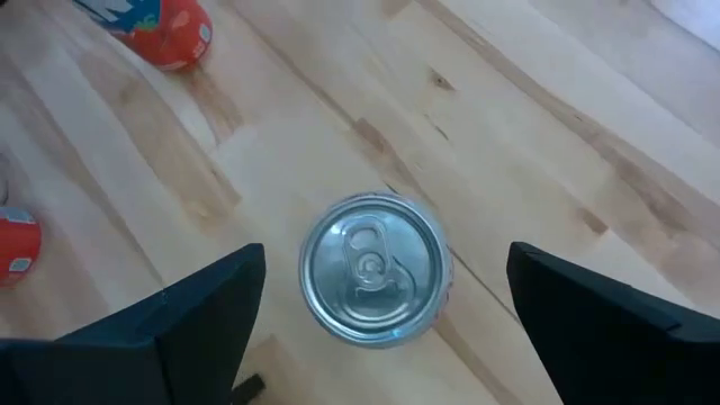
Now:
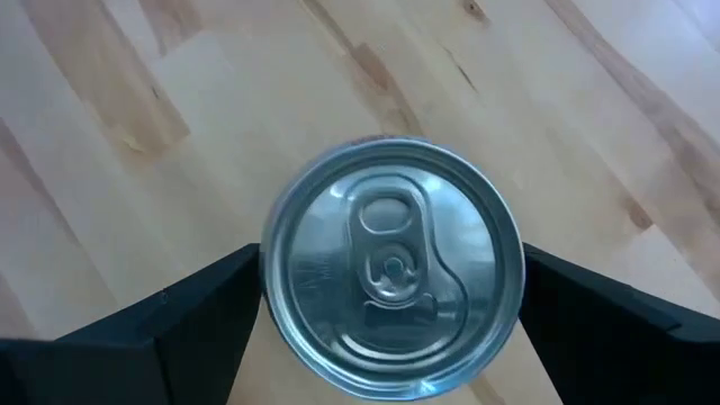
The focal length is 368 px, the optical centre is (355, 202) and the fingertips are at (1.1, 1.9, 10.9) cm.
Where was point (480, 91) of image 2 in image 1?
[455, 142]
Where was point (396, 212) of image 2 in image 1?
[370, 236]
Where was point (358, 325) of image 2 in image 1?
[353, 301]
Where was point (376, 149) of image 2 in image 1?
[356, 202]
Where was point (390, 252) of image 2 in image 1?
[368, 258]
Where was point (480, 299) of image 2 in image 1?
[422, 281]
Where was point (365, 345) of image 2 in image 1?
[358, 313]
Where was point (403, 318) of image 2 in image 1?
[379, 295]
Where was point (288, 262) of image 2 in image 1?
[313, 271]
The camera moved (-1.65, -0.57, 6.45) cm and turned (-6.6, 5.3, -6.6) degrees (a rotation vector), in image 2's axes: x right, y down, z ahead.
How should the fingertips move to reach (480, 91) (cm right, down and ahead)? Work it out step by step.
Same point in image 1: (455, 142)
Lens distortion: small
Corrected for the turn = (455, 142) rotated by (6.6, -5.3, 6.6) degrees = (430, 109)
Parallax in x = 430 - 480 = -50 px
Pixels from centre = 430 - 355 = 75 px
Depth = (focal length × move right - pixels from centre × move ahead) / parallax = (368 × (-1.65) - 75 × 6.45) / (-50) = (-607.2 - 483.75) / (-50) = -1090.95 / (-50) = 21.8 cm
Right of the camera = (x - centre x) × depth / focal length = (480 - 355) × 21.8 / 368 = 7.4 cm
Down from the camera = (y - centre y) × depth / focal length = (91 - 202) × 21.8 / 368 = -6.6 cm
From the fingertips = (right, down, depth) - fingertips = (7.4, -6.6, 21.8) - (1.1, 1.9, 10.9) = (6.3, -8.5, 10.9) cm
Would closing now pinch that exact spot? no
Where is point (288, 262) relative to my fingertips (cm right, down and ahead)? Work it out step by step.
Same point in image 1: (313, 271)
Lens distortion: small
Corrected for the turn = (313, 271) rotated by (6.6, -5.3, 6.6) degrees = (274, 221)
Parallax in y = 221 - 262 = -41 px
Pixels from centre = 221 - 202 = 19 px
Depth = (focal length × move down - pixels from centre × move ahead) / parallax = (368 × (-0.57) - 19 × 6.45) / (-41) = (-209.76 - 122.55) / (-41) = -332.31 / (-41) = 8.1 cm
Right of the camera = (x - centre x) × depth / focal length = (288 - 355) × 8.1 / 368 = -1.5 cm
Down from the camera = (y - centre y) × depth / focal length = (262 - 202) × 8.1 / 368 = 1.3 cm
From the fingertips = (right, down, depth) - fingertips = (-1.5, 1.3, 8.1) - (1.1, 1.9, 10.9) = (-2.6, -0.6, -2.8) cm
Would closing now pinch that exact spot? maybe
